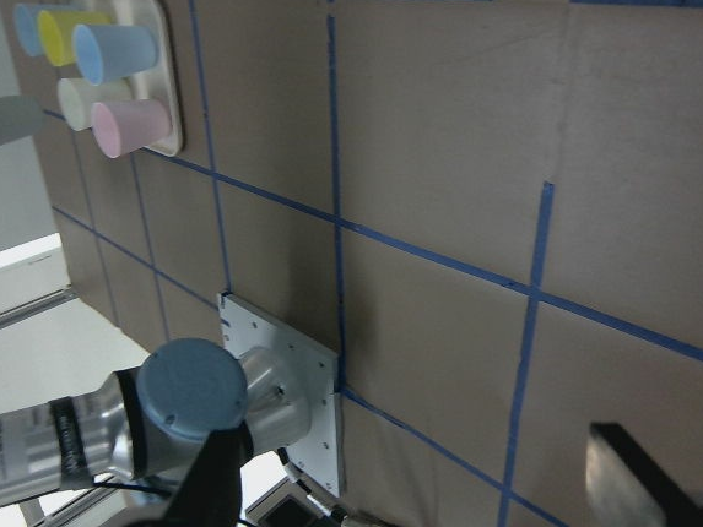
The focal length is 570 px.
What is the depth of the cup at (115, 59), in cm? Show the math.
Physical size ≈ 6.7 cm
Opposite edges: (115, 26), (115, 79)
Size in pixels = 79 - 26 = 53 px
Depth = focal length · physical size / size in pixels = 570 · 6.7 / 53 = 72.1 cm
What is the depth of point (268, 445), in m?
0.77
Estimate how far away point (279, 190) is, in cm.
69.7
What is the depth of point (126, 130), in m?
0.76
